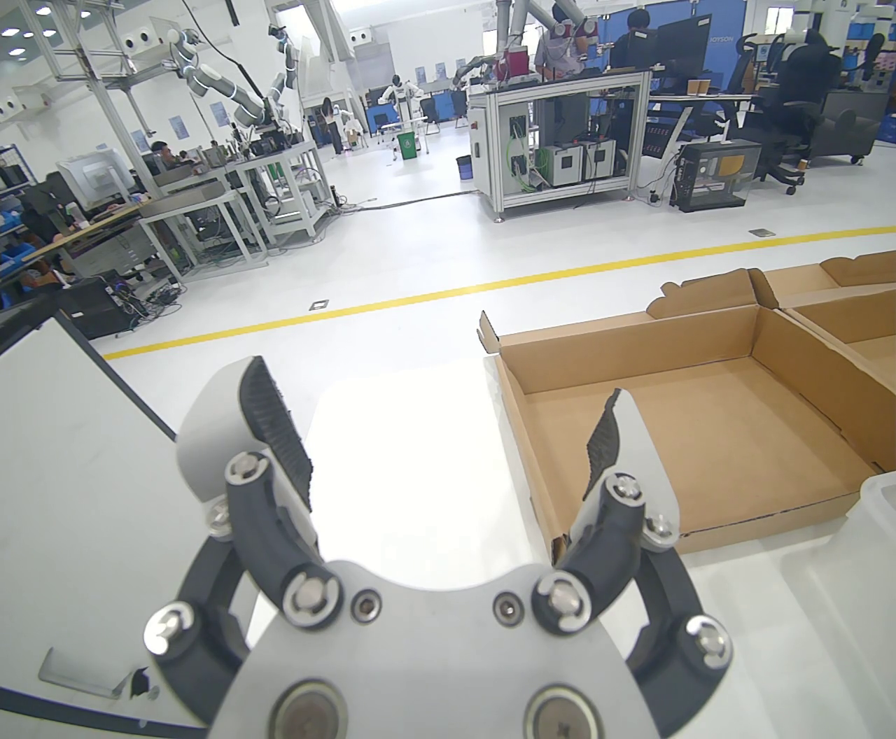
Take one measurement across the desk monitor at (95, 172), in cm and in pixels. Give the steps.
Physical size ≈ 44.6 cm
Edges: (89, 152), (104, 201)
Size in the image = √((104 − 89)² + (201 − 152)²) = 51 px
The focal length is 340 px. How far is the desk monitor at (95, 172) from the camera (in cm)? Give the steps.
Depth = focal length × physical size ÷ size in the image = 340 × 44.6 ÷ 51 = 297.3 cm
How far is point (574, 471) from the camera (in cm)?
32.3
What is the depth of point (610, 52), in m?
2.486
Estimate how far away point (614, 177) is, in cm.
277.0
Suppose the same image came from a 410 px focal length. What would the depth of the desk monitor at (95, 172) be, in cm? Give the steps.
Depth = focal length × physical size ÷ size in the image = 410 × 44.6 ÷ 51 = 358.5 cm
